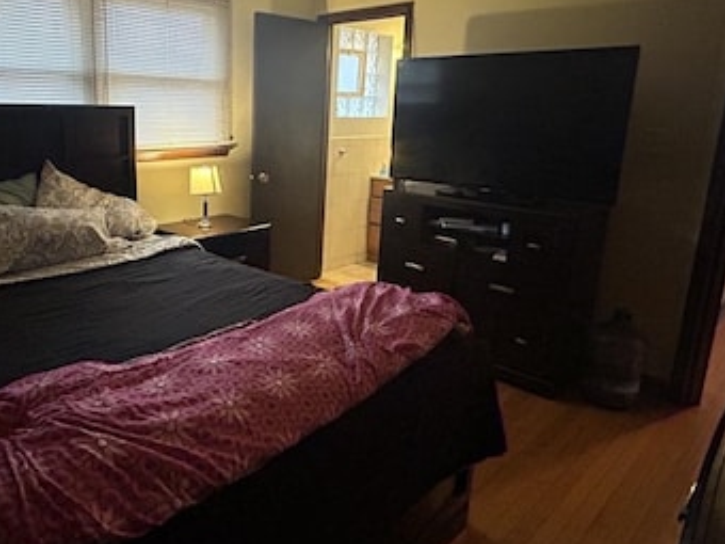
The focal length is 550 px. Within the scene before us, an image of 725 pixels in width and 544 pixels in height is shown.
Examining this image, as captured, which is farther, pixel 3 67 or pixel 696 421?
pixel 696 421

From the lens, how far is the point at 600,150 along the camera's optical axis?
9.67 feet

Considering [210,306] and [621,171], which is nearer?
[210,306]

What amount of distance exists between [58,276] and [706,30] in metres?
3.17

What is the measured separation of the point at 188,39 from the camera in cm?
335

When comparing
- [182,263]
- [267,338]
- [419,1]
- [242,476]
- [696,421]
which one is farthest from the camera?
[419,1]

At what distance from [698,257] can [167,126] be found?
2978 mm

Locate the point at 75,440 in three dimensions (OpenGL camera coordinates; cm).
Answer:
(-56, -32, -100)

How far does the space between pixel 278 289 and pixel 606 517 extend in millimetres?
1451

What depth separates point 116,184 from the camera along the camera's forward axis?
3.00 m

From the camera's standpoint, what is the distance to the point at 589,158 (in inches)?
117

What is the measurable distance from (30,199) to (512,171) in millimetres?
2542

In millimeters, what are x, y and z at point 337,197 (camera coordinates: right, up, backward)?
(-272, 679, -4942)

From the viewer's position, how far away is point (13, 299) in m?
1.89

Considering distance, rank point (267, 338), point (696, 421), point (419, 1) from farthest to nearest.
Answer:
point (419, 1)
point (696, 421)
point (267, 338)

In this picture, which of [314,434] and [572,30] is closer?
[314,434]

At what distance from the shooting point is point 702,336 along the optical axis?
125 inches

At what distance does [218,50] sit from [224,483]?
3196mm

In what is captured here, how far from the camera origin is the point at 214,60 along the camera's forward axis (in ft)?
11.6

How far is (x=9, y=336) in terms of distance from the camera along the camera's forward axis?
5.26 ft

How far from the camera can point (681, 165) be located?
3.07 meters

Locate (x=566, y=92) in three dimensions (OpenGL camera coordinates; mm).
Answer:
(958, 906, -2965)

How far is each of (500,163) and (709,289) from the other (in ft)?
3.67
